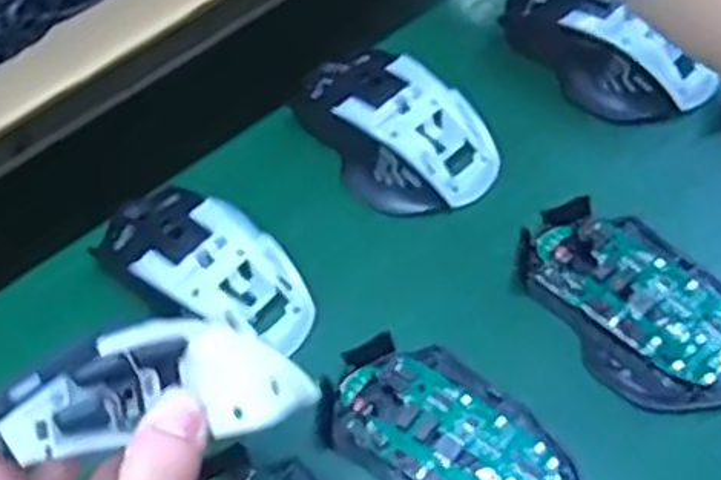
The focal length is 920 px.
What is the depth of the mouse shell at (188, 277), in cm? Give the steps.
Edges: (126, 205), (301, 346)
True size ≈ 10.8 cm
Size in pixels = sqrt((301 - 126)^2 + (346 - 205)^2) = 225 px
Distance from the camera = focal length * true size / size in pixels = 920 * 10.8 / 225 = 44.2 cm
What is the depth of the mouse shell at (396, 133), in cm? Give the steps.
Edges: (344, 58), (459, 208)
True size ≈ 9.7 cm
Size in pixels = sqrt((459 - 344)^2 + (208 - 58)^2) = 189 px
Distance from the camera = focal length * true size / size in pixels = 920 * 9.7 / 189 = 47.2 cm
